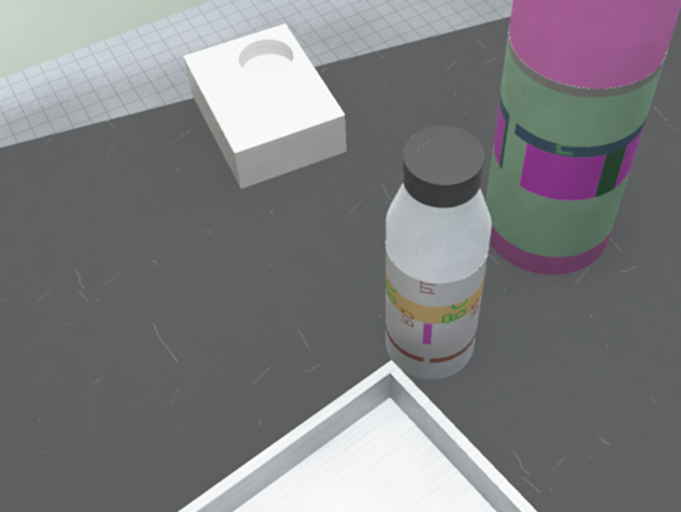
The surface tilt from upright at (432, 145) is 90 degrees.
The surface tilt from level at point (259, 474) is 90 degrees.
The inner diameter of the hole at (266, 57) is 3.2 cm.
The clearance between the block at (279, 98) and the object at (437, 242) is 10.9 cm.
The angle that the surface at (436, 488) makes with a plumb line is 90 degrees.
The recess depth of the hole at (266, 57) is 1.1 cm.
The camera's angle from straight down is 37 degrees.
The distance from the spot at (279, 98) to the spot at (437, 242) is 18.7 cm.
